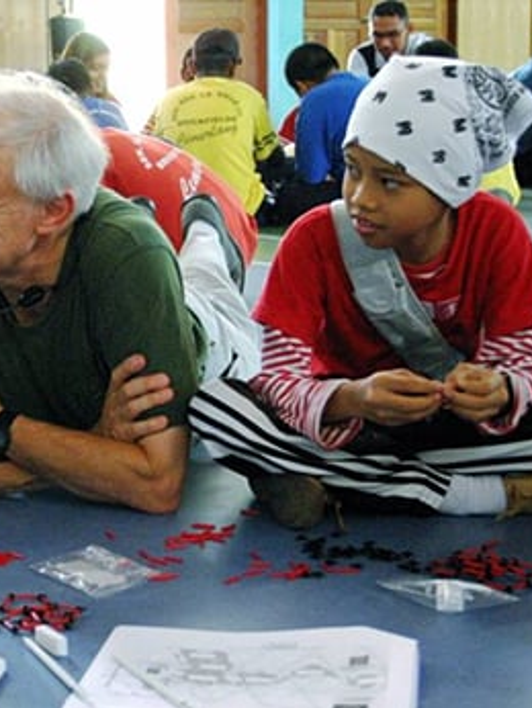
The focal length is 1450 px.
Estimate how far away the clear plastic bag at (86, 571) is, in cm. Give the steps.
Endpoints: (33, 566), (154, 573)
Physical size ~ 18.7 cm
Apparent size = sqrt((154 - 33)**2 + (573 - 566)**2) = 121 px
Distance from the camera = focal length * physical size / apparent size = 1450 * 18.7 / 121 = 224.1 cm
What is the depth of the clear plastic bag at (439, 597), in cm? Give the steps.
Endpoints: (384, 588), (516, 596)
Physical size ~ 18.8 cm
Apparent size = sqrt((516 - 384)**2 + (596 - 588)**2) = 132 px
Distance from the camera = focal length * physical size / apparent size = 1450 * 18.8 / 132 = 206.5 cm
